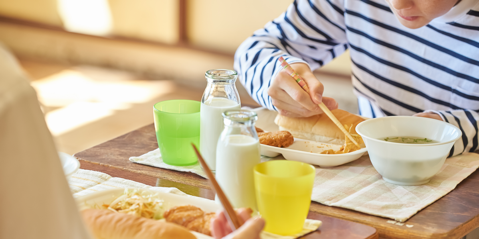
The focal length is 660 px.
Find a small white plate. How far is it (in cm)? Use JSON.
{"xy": [311, 153], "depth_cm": 94.0}
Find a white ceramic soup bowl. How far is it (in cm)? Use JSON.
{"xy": [407, 154], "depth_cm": 87.4}
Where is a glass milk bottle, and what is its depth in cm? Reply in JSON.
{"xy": [214, 110], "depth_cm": 88.8}
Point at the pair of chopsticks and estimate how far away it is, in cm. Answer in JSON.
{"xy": [321, 104], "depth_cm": 100.5}
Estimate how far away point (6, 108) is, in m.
0.55
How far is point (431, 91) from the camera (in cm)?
121.6
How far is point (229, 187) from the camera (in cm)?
78.5
